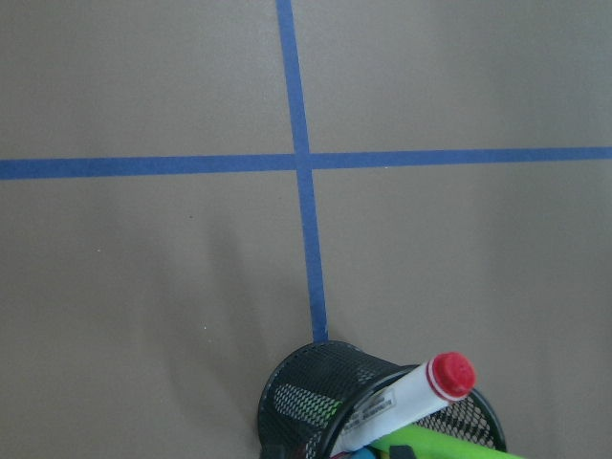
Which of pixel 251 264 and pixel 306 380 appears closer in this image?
pixel 306 380

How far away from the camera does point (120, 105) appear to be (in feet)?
0.790

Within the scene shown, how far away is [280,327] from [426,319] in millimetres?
100

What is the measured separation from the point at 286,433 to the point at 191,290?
9.0cm

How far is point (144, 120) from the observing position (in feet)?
0.801

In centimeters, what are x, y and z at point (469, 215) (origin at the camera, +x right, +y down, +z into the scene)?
(11.4, -1.1, 31.1)

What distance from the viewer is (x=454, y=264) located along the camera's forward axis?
0.304 metres

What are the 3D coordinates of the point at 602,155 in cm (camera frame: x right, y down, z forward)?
(24.2, -6.2, 36.1)

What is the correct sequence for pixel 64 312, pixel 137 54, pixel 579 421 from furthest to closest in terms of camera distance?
pixel 579 421
pixel 137 54
pixel 64 312

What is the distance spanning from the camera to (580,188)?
1.146 ft

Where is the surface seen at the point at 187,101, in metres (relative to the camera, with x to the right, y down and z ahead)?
(-0.067, -0.074, 0.253)

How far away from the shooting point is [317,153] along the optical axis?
27.7 cm

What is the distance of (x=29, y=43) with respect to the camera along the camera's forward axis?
228 millimetres

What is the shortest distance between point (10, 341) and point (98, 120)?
0.119 metres

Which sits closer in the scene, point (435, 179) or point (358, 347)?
point (358, 347)

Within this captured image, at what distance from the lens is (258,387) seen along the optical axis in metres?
0.253

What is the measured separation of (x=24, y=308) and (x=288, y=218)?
0.145 metres

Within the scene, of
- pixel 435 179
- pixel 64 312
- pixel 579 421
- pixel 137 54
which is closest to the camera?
pixel 64 312

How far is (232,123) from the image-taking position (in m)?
0.261

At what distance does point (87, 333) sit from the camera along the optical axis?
22.6cm

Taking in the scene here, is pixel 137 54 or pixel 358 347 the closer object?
pixel 137 54

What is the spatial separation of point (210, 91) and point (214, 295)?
0.385 feet

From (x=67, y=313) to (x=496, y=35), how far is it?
1.122ft
